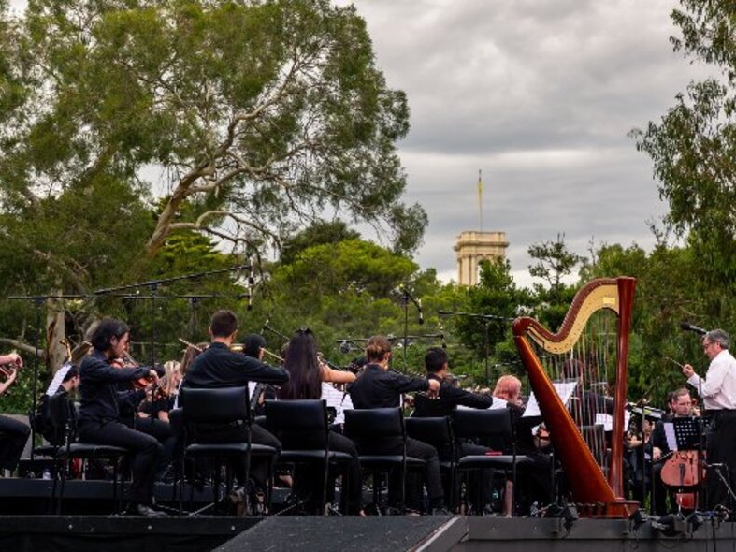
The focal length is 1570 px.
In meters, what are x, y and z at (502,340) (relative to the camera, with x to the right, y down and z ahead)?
(3.33, 1.58, 38.72)

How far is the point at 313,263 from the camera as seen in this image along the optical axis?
4354cm

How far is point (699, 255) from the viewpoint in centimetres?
3093

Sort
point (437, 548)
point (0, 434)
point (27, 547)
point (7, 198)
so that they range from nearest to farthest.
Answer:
point (437, 548) → point (27, 547) → point (0, 434) → point (7, 198)

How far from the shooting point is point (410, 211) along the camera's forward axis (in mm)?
41930

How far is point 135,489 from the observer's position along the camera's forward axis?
11569 mm

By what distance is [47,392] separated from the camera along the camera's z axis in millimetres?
12850

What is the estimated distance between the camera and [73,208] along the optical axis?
123 feet

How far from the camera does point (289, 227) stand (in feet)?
136

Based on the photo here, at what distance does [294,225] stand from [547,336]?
30.9m

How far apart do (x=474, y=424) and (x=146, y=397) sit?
3.47m

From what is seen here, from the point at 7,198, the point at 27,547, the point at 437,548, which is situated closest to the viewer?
the point at 437,548

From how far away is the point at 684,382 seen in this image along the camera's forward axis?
34040mm

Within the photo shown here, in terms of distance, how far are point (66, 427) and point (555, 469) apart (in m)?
4.30

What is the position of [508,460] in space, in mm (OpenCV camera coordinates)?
(1133, 1492, 12663)

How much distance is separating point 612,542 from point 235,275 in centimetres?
3324

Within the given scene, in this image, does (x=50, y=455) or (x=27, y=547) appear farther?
(x=50, y=455)

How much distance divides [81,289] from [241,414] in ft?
88.8

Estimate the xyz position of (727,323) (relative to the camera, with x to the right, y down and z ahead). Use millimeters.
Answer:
(7048, 927, 30726)

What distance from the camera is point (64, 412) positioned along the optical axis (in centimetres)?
1213

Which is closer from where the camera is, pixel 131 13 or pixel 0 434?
pixel 0 434

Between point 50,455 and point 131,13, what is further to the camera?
point 131,13

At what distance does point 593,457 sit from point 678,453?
429 centimetres
